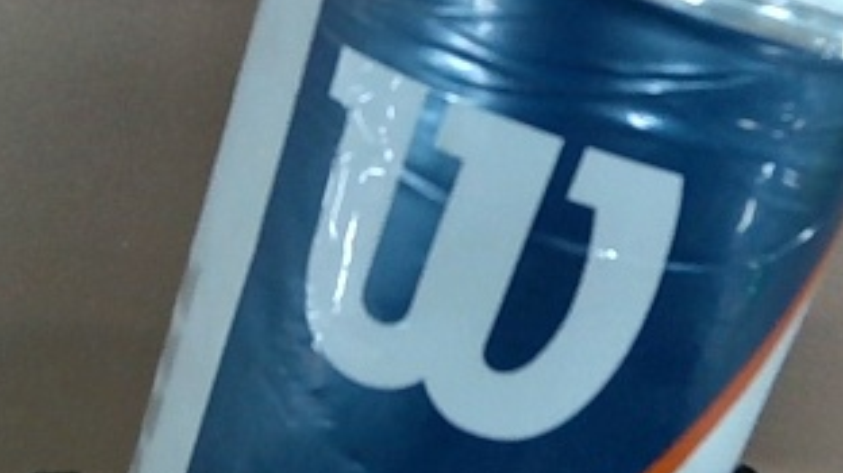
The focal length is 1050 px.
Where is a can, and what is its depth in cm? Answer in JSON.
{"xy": [547, 144], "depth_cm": 9.8}
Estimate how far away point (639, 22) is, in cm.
9.6
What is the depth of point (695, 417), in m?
0.110
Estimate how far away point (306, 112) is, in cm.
10.5
